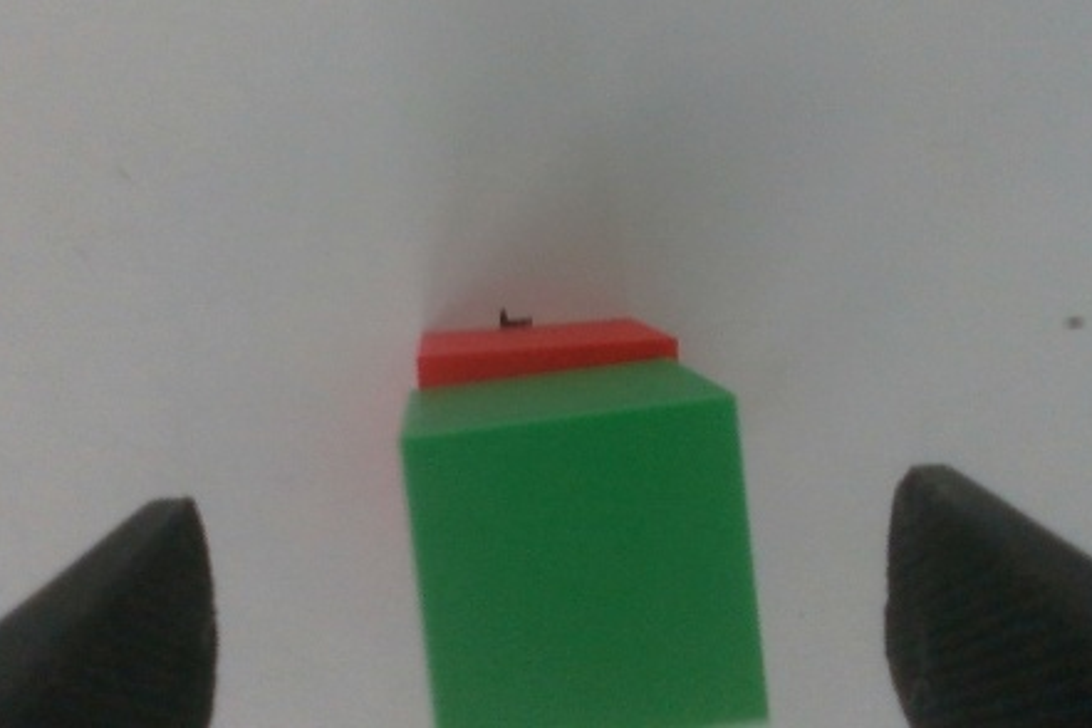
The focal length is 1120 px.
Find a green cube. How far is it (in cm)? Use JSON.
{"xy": [573, 466], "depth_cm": 14.3}
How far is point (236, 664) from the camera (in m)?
0.236
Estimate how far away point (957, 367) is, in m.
0.250
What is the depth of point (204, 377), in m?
0.233
